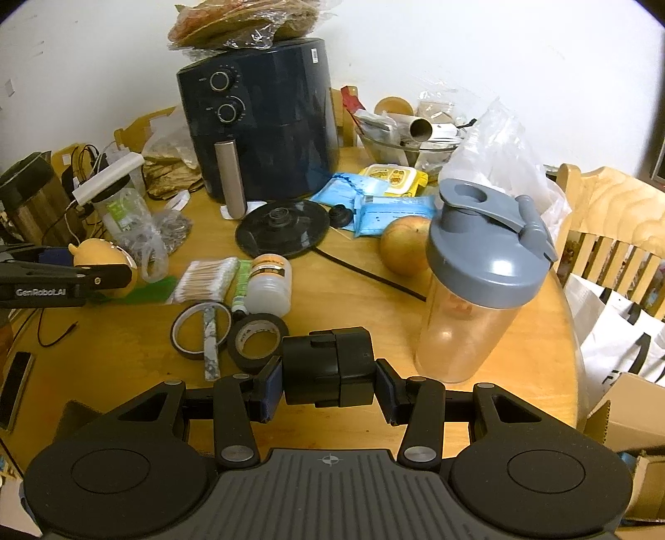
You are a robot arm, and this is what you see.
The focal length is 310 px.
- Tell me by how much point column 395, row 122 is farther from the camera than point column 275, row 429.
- Roughly 12.6 centimetres
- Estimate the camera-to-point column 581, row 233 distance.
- Roughly 39.0 centimetres
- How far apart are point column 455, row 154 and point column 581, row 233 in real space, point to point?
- Roughly 27.7 centimetres
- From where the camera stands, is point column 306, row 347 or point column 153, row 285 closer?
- Point column 306, row 347
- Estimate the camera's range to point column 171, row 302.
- Roughly 38.7 centimetres
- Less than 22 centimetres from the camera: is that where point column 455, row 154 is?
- No
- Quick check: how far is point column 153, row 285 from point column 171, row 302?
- Roughly 7.1 centimetres
